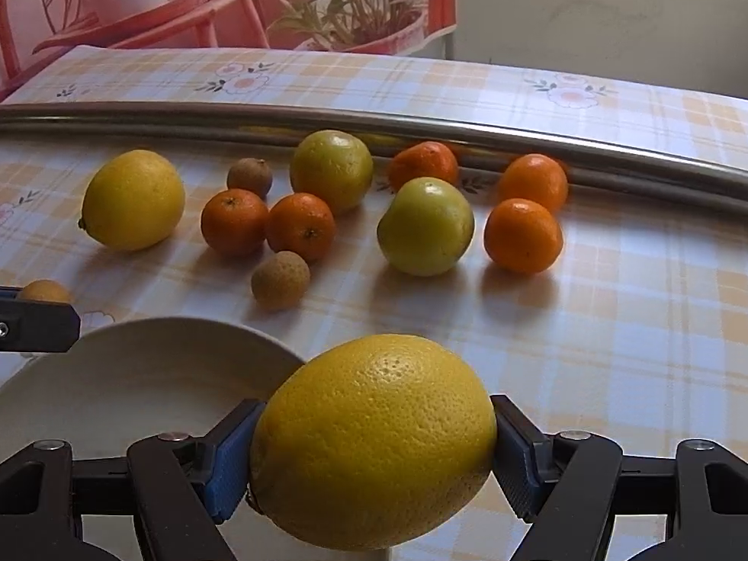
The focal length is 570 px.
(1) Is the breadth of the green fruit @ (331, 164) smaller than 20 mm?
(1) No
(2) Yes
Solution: (1) No
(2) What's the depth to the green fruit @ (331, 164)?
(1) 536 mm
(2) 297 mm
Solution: (2) 297 mm
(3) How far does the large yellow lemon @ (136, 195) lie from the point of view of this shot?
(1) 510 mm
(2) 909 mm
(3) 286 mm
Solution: (3) 286 mm
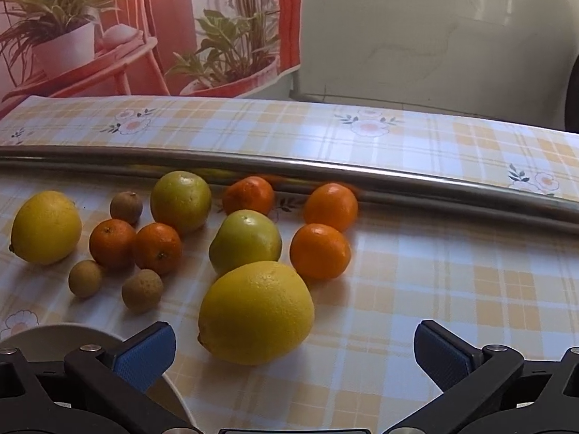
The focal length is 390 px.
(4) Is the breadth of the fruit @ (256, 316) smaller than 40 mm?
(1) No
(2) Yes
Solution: (1) No
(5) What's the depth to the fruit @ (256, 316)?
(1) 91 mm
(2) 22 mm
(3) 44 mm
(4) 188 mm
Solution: (4) 188 mm
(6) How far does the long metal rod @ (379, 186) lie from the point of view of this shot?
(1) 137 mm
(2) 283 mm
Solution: (2) 283 mm
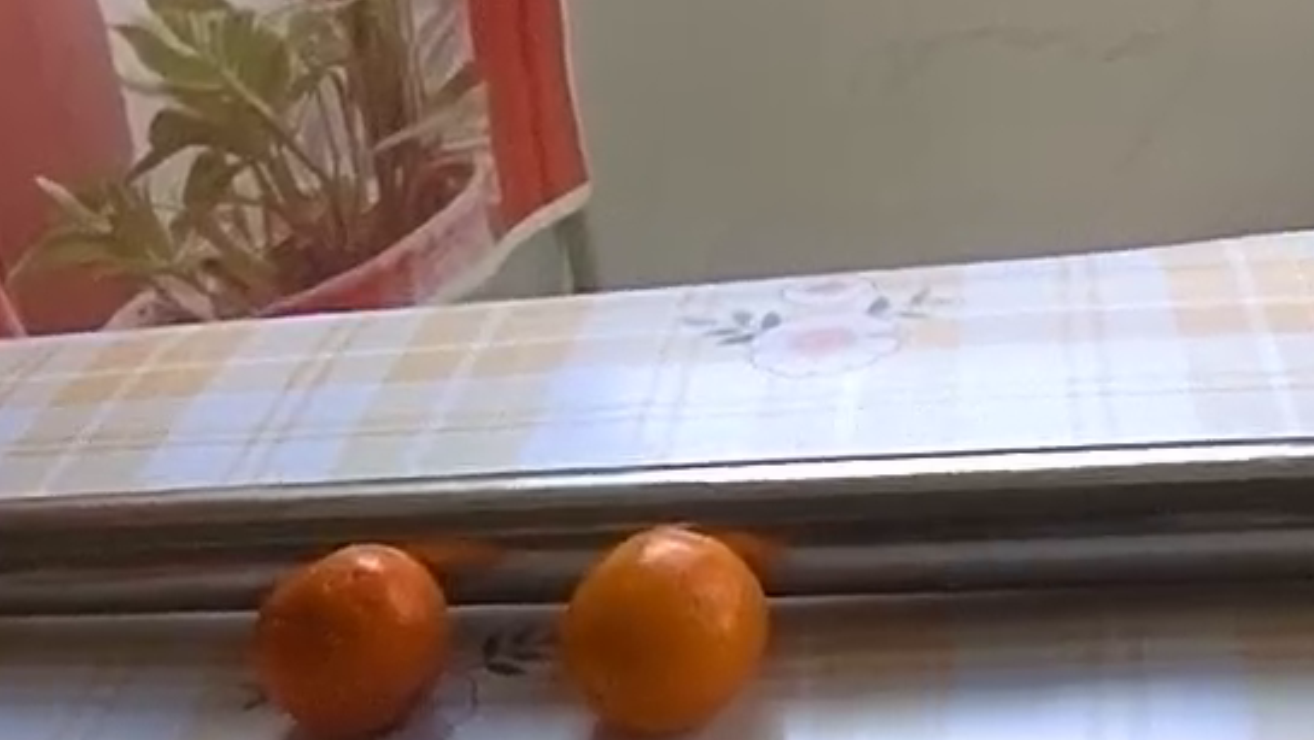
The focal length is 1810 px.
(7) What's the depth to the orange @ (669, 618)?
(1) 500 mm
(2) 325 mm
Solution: (2) 325 mm
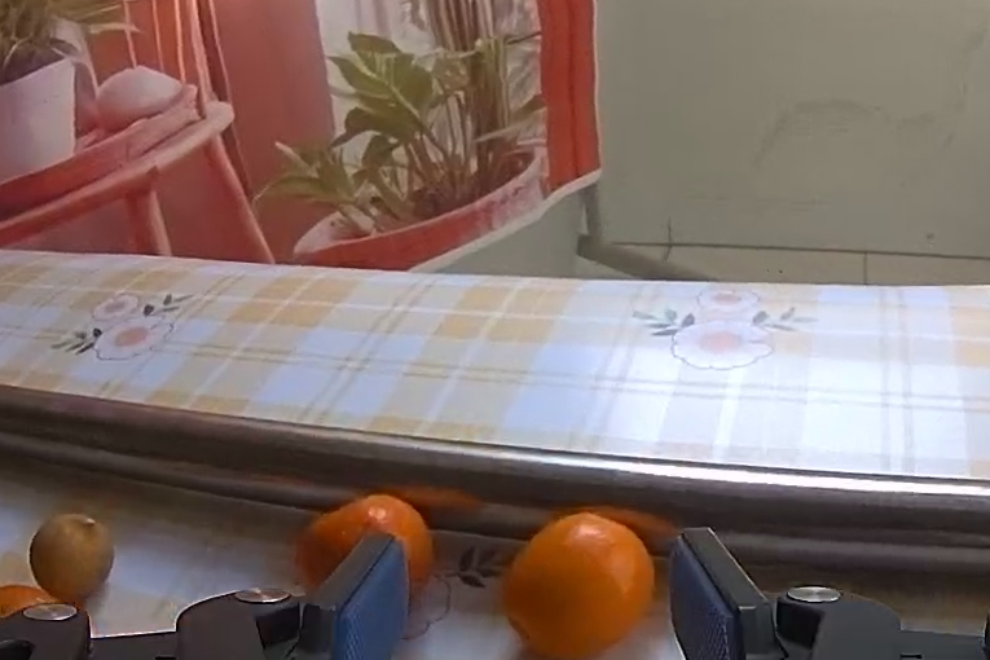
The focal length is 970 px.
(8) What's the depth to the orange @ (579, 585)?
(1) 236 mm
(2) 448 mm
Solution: (1) 236 mm
